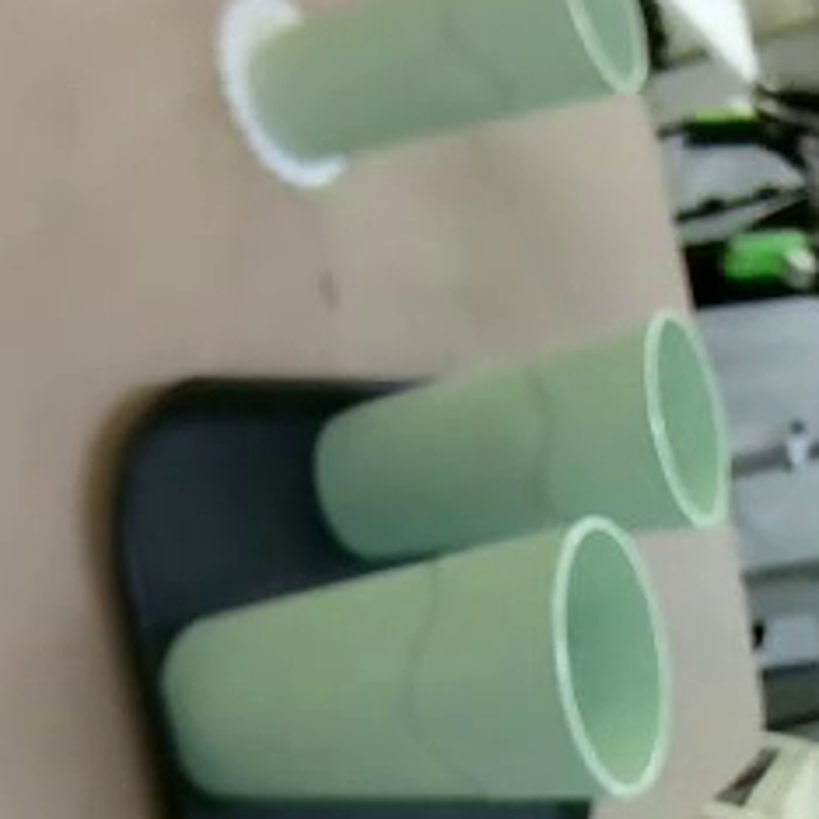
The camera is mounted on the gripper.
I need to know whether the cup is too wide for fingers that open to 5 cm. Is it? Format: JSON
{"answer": true}

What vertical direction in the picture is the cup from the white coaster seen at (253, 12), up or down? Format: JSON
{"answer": "down"}

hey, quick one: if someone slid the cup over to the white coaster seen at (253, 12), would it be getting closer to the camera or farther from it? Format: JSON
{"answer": "farther"}

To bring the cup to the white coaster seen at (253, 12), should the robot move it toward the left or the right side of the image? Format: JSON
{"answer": "left"}

